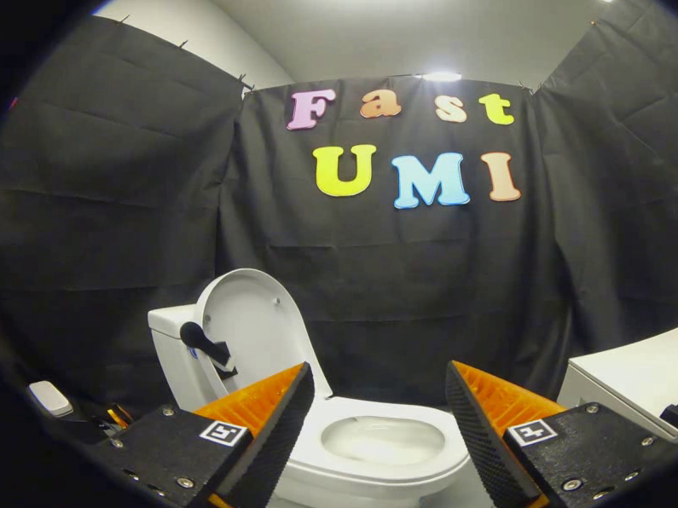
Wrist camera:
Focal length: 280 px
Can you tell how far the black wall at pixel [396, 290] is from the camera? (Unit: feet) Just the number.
4.0
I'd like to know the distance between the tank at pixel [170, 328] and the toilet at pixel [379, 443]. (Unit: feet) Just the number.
1.7
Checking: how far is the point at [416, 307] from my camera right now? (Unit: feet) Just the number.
3.9
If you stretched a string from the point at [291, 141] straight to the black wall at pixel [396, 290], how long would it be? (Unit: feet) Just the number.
3.7
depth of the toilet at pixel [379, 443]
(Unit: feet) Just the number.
1.6
